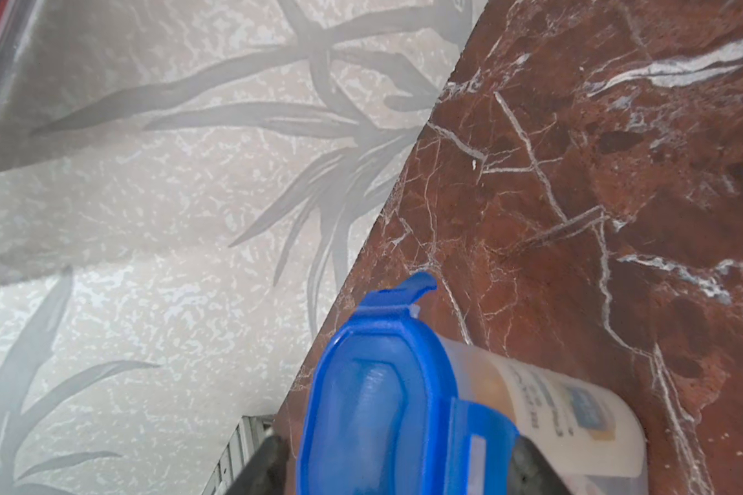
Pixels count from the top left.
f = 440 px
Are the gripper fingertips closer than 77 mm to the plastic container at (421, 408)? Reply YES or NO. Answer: YES
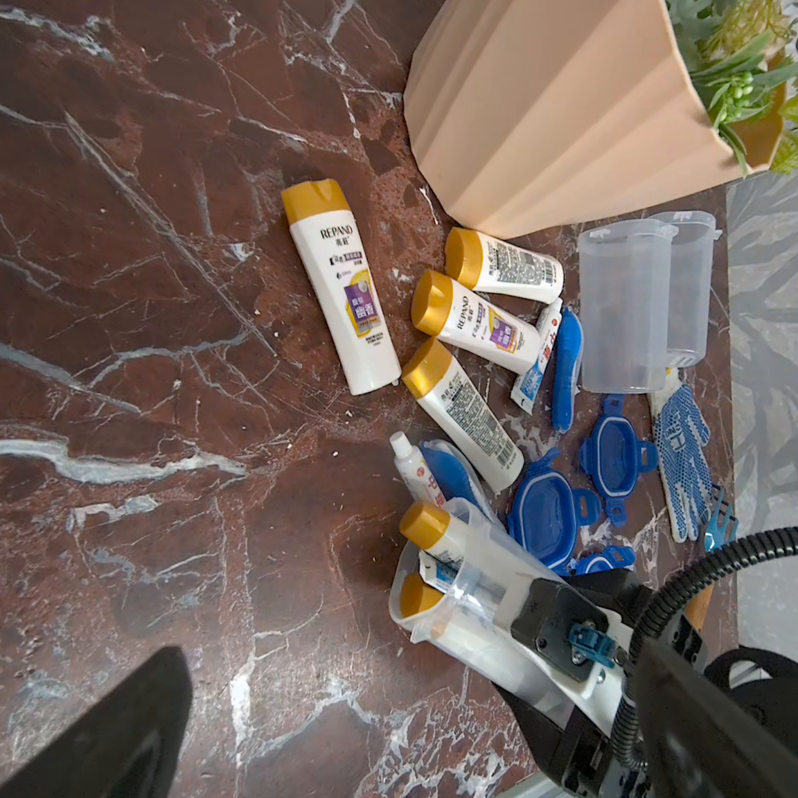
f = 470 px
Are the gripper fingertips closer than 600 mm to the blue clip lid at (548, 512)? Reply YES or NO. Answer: YES
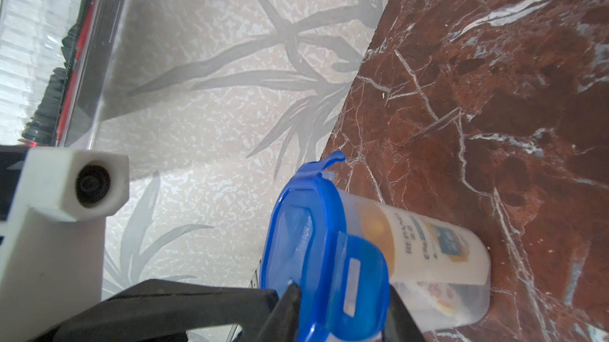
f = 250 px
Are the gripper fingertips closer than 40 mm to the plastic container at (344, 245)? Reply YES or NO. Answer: YES
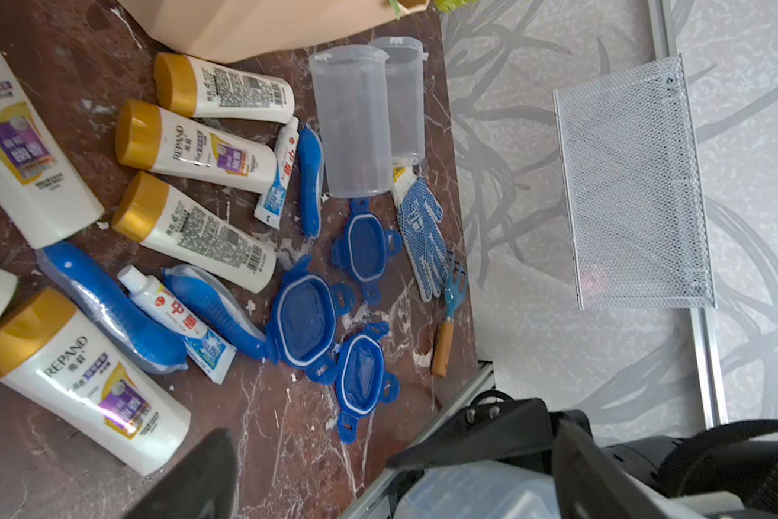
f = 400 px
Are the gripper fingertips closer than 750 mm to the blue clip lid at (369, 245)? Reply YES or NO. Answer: YES
